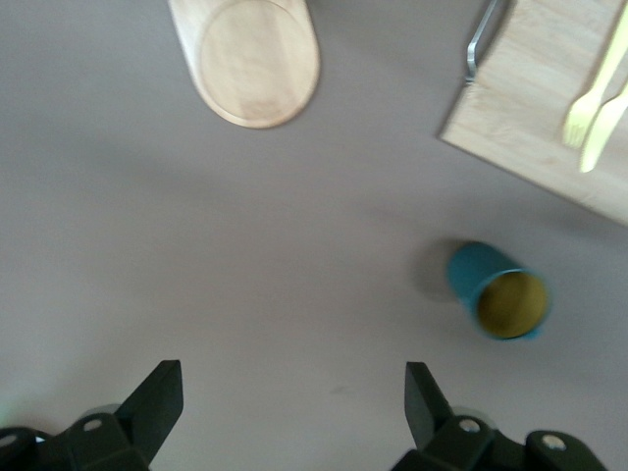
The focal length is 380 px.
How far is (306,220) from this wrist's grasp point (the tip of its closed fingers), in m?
0.314

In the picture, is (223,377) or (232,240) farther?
(223,377)

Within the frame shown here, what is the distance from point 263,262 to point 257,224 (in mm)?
50

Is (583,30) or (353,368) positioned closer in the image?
(583,30)

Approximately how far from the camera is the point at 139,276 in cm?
49.3

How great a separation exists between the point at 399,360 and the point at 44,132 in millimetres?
528

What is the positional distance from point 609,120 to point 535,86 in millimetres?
90

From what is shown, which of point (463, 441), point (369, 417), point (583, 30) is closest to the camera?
point (463, 441)

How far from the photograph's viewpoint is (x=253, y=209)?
0.463 m

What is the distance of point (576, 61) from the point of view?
1.287 ft

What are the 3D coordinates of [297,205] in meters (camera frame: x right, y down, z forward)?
(-0.023, -0.041, 0.461)

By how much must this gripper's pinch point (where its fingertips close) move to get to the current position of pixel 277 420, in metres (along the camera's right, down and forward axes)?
(-0.048, 0.203, 0.392)

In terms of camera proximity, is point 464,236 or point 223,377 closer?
point 464,236

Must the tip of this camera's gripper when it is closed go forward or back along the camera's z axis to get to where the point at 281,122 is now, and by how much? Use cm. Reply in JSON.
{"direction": "forward", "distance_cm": 25.9}

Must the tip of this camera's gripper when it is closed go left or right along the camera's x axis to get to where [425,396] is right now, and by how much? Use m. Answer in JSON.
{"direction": "right", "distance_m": 0.045}

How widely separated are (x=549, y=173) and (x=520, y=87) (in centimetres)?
10.2

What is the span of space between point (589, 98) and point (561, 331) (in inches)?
11.56

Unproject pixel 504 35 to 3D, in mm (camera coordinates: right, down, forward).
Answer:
(193, -209, 387)

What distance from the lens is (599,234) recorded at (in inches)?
18.24

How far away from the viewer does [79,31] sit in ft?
1.343

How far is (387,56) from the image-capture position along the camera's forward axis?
1.344 ft

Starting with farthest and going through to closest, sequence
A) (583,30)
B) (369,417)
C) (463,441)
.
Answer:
(369,417) > (583,30) > (463,441)

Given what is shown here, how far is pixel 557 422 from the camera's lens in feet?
1.793

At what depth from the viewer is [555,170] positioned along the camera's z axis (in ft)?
1.399

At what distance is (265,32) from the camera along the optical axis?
397 mm

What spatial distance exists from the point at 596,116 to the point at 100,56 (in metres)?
0.542

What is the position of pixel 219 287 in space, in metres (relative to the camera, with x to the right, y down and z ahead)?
(-0.127, 0.062, 0.495)
